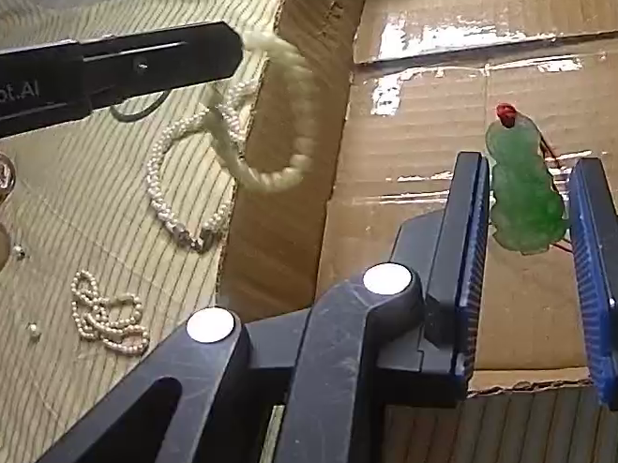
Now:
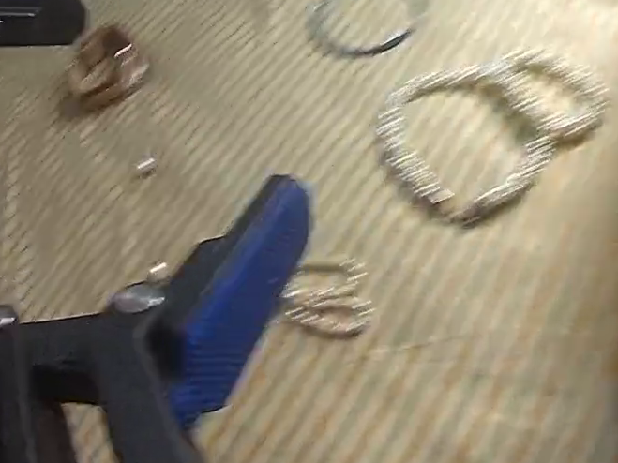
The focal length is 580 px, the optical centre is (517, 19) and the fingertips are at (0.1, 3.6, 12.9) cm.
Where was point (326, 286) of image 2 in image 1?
[124, 316]
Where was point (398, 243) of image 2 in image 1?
[162, 273]
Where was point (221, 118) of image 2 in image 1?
[58, 196]
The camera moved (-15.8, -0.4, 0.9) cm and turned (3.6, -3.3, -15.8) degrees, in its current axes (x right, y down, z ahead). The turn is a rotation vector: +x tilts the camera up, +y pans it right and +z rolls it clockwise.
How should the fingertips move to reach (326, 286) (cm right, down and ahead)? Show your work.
Same point in image 1: (124, 316)
Lens distortion: too large to triangulate
Depth ≈ 23.0 cm
Right of the camera ≈ -8.6 cm
Down from the camera ≈ 12.0 cm
Offset = (right, down, depth) - fingertips = (-8.6, 12.0, 23.0) - (0.1, 3.6, 12.9) = (-8.7, 8.4, 10.1) cm
If I closed now, would that point be between the fingertips? no
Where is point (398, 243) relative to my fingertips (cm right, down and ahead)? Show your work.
Same point in image 1: (162, 273)
Lens distortion: too large to triangulate
Depth ≈ 24.7 cm
Right of the camera ≈ -5.5 cm
Down from the camera ≈ 10.2 cm
Offset = (right, down, depth) - fingertips = (-5.5, 10.2, 24.7) - (0.1, 3.6, 12.9) = (-5.6, 6.6, 11.8) cm
If I closed now, would that point be between the fingertips? no
